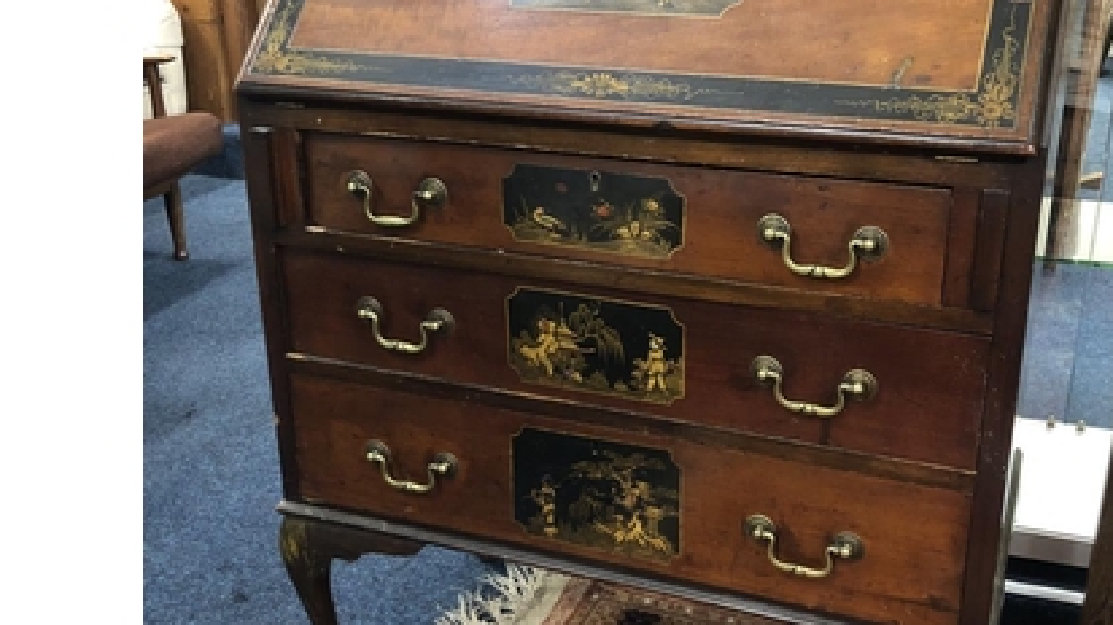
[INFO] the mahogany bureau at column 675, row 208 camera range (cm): 149
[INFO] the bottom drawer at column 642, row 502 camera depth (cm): 162
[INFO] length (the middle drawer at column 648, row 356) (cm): 67
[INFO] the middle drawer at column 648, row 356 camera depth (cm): 156
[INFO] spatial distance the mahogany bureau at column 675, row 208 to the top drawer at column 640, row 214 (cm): 4
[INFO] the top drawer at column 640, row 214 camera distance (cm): 151
